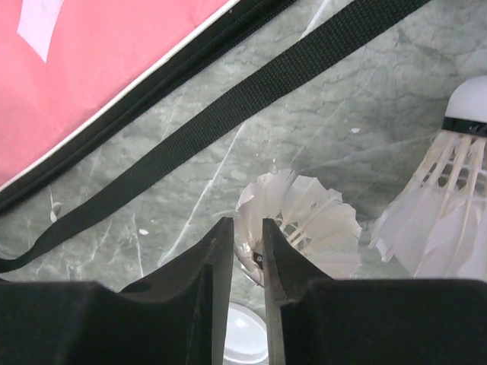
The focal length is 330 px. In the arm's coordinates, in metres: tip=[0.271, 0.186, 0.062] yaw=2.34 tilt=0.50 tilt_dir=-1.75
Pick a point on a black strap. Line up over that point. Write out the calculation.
Black strap: pixel (367, 17)
Where the gripper would land: (277, 173)
Gap right in the picture ≈ 0.040 m
Gap up in the picture ≈ 0.083 m
Picture right, in the arm's axes = (cos(yaw), sin(yaw)) = (cos(2.34), sin(2.34)) = (-0.696, 0.718)
Picture up, in the arm's axes = (-sin(yaw), cos(yaw)) = (-0.718, -0.696)
Move = gap right · picture right + gap up · picture up = 0.040 · (-0.696, 0.718) + 0.083 · (-0.718, -0.696) = (-0.087, -0.029) m
Goal = tip + move = (0.271, 0.186) + (-0.087, -0.029) = (0.184, 0.157) m
Distance to move = √((-0.087)² + (-0.029)²) = 0.092 m
Lined up already (within 0.02 m)? 0.092 ≥ 0.02, so no
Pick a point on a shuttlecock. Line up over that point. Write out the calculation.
Shuttlecock: pixel (453, 228)
Where the gripper would land: (277, 173)
Gap right in the picture ≈ 0.083 m
Gap up in the picture ≈ 0.008 m (measured in the arm's xy plane; from this camera angle, the point appears below the landing spot)
Picture right, in the arm's axes = (cos(yaw), sin(yaw)) = (cos(2.34), sin(2.34)) = (-0.696, 0.718)
Picture up, in the arm's axes = (-sin(yaw), cos(yaw)) = (-0.718, -0.696)
Move = gap right · picture right + gap up · picture up = 0.083 · (-0.696, 0.718) + 0.008 · (-0.718, -0.696) = (-0.064, 0.054) m
Goal = tip + move = (0.271, 0.186) + (-0.064, 0.054) = (0.207, 0.240) m
Distance to move = √((-0.064)² + 0.054²) = 0.084 m
Lined up already (within 0.02 m)? 0.084 ≥ 0.02, so no
